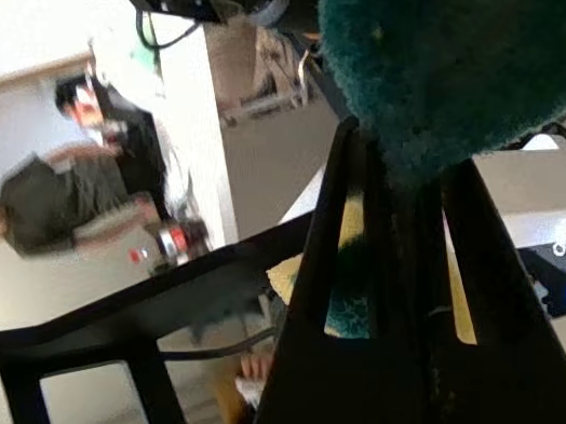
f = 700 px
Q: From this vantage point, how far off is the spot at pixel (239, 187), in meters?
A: Looks like 1.58 m.
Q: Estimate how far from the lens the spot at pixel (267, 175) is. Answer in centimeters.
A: I'd say 167 cm.
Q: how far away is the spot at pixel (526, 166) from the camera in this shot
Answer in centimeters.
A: 41 cm, roughly.
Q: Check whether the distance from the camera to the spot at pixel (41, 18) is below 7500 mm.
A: yes
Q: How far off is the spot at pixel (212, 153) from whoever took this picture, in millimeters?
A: Estimated at 1529 mm.
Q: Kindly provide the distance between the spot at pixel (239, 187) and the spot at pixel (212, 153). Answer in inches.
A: It comes to 4 in.
